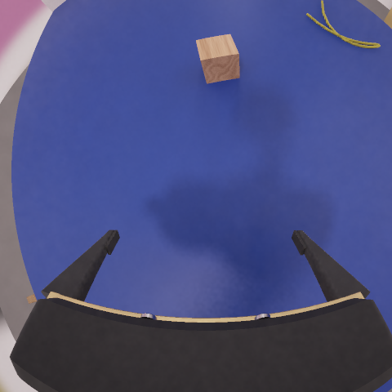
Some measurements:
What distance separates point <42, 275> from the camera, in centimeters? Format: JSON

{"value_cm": 18.6}

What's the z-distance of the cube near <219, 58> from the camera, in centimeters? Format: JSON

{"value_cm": 12.8}

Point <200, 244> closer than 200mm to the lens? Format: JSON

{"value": true}

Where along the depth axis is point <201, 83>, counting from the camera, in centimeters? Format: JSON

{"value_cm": 16.3}

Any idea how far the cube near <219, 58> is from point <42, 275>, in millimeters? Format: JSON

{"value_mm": 330}

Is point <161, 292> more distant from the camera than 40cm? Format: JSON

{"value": false}

